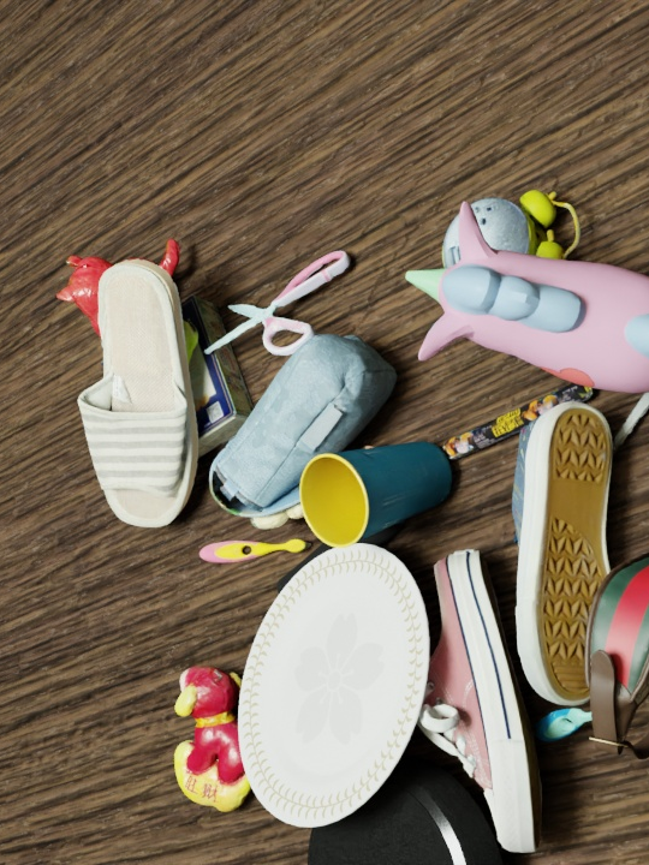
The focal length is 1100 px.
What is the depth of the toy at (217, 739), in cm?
105.1
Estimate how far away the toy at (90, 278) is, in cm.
115.8
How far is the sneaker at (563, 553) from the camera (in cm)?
87.5
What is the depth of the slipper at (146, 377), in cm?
107.4
